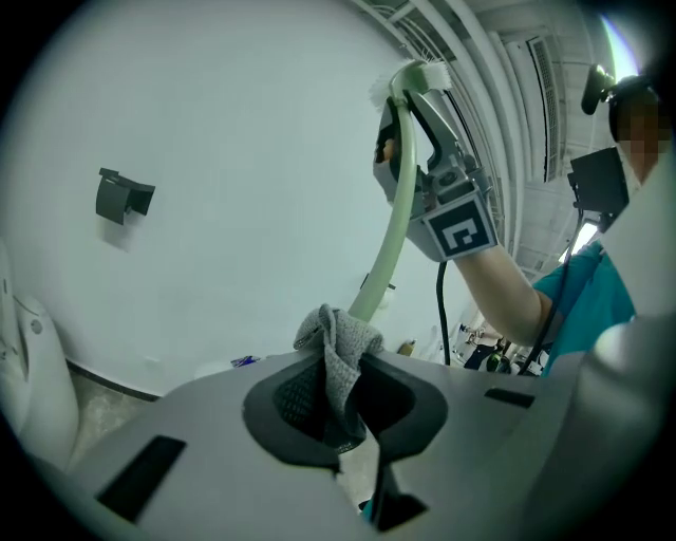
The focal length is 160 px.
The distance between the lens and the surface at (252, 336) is 63.6 cm.
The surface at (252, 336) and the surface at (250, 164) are 69.0 cm apart.
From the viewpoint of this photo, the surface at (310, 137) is 50.0 cm away.
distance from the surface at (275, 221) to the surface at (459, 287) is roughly 225.0 cm
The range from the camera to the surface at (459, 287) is 178.2 cm.
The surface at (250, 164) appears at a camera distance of 44.1 cm.
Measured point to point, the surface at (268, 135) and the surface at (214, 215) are 32.9 cm apart.
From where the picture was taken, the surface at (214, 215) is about 43.7 cm away.
